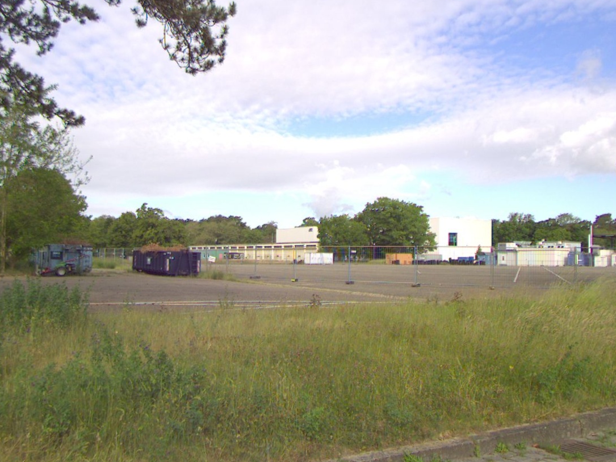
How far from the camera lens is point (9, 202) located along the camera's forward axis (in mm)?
24921

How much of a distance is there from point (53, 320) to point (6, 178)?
80.5 ft

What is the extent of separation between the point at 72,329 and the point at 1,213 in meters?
23.6

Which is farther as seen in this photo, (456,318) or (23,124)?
(23,124)

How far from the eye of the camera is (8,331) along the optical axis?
22.1ft

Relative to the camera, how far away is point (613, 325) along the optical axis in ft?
25.0

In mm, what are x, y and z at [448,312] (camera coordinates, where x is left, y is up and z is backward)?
(-2488, -1420, -10465)

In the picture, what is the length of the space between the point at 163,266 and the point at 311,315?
2625 centimetres

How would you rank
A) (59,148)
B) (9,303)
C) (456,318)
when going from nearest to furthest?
(9,303) < (456,318) < (59,148)

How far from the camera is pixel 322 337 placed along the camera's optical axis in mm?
8039

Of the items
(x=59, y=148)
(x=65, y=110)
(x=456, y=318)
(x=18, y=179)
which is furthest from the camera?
(x=59, y=148)

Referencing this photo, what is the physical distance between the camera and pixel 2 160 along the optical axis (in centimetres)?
2602

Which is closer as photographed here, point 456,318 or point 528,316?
point 528,316

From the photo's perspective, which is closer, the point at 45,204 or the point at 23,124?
the point at 23,124

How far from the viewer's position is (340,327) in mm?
8718

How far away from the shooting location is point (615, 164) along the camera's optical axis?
32.7 m

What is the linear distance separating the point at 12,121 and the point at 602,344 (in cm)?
2768

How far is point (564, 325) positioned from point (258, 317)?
4617 millimetres

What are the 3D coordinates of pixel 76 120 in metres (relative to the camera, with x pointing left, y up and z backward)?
(5.54, 2.54, -12.89)

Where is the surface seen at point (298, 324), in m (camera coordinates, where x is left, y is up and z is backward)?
(0.17, -1.36, -8.43)

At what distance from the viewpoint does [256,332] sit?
7.96m

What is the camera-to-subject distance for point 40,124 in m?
27.8

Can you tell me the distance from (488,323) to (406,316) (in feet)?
4.45
